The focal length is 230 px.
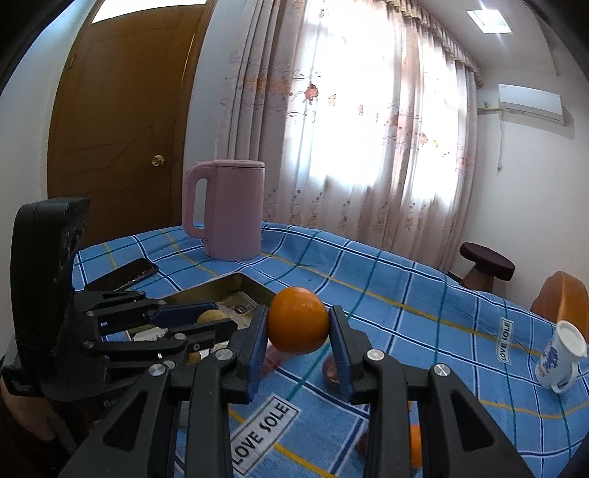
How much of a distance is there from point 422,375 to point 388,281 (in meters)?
0.368

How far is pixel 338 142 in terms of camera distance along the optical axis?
114.6cm

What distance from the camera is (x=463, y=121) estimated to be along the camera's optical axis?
1.435 meters

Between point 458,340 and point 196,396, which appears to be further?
point 458,340

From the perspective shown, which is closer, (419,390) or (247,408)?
(419,390)

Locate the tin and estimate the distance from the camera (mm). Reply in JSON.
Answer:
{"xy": [236, 281], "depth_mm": 349}

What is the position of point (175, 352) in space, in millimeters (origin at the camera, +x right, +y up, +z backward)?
(-70, -57, -108)

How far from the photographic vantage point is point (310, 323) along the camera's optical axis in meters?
0.105

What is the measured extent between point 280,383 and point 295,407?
0.112 feet

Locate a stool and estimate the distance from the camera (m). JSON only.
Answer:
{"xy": [486, 267], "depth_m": 1.412}

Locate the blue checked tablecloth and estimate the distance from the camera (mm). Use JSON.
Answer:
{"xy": [405, 294], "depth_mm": 384}

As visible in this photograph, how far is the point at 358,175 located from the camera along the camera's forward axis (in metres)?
1.290

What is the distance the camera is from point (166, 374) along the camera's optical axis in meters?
0.063

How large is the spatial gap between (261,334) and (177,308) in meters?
0.098

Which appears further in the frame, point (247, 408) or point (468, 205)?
point (468, 205)

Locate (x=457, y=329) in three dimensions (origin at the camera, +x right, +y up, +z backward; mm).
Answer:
(285, -136, -312)

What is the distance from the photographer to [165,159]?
0.900 m

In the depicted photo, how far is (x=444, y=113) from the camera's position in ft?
4.453

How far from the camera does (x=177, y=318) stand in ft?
0.503

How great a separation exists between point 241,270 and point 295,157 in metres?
0.832
